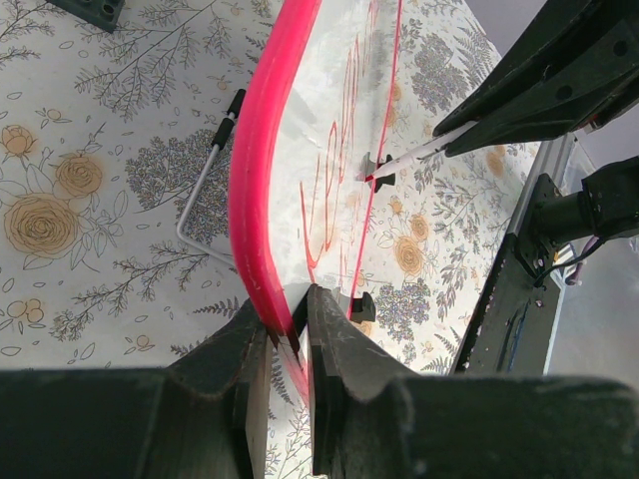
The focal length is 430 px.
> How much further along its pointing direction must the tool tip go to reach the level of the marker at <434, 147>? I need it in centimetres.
15.2 centimetres
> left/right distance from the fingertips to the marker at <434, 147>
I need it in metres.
right 0.092 metres
